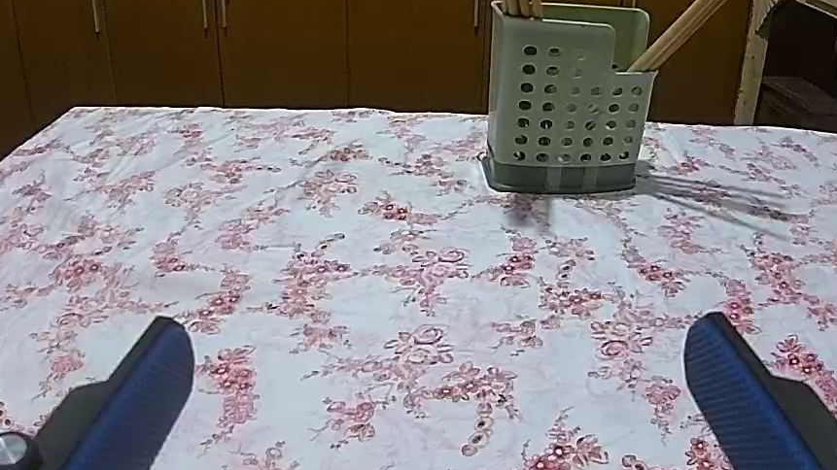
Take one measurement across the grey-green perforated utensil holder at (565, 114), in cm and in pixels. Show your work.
Real span ≈ 13.0 cm
Opposite edges: (489, 95), (648, 103)
Span in pixels = √((648 − 489)² + (103 − 95)²) = 159 px
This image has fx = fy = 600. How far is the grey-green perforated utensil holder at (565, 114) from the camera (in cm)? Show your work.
Depth = focal length × real span / span in pixels = 600 × 13.0 / 159 = 49.1 cm
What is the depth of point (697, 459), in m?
0.246
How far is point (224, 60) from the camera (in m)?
1.629
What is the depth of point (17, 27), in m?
1.554
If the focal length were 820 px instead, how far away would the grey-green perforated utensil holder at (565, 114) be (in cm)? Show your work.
Depth = focal length × real span / span in pixels = 820 × 13.0 / 159 = 67.0 cm
